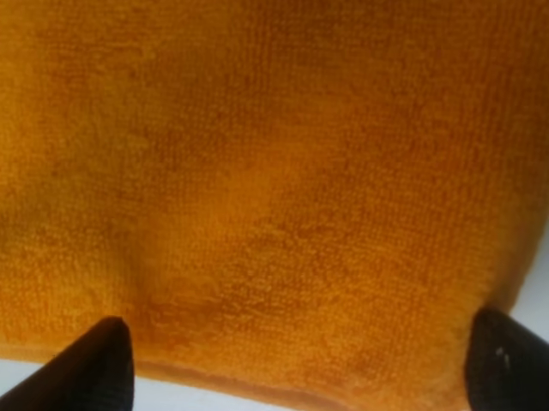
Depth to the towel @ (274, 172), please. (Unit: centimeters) From the lens, the towel @ (274, 172) is about 12.0 centimeters away.
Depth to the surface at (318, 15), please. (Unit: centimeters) From the lens, the surface at (318, 15) is about 10.8 centimeters away.
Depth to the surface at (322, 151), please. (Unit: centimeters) From the lens, the surface at (322, 151) is about 11.7 centimeters away.
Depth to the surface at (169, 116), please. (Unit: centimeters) From the lens, the surface at (169, 116) is about 11.8 centimeters away.
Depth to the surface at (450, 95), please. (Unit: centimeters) From the lens, the surface at (450, 95) is about 10.8 centimeters away.
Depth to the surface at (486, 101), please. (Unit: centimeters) From the lens, the surface at (486, 101) is about 10.6 centimeters away.
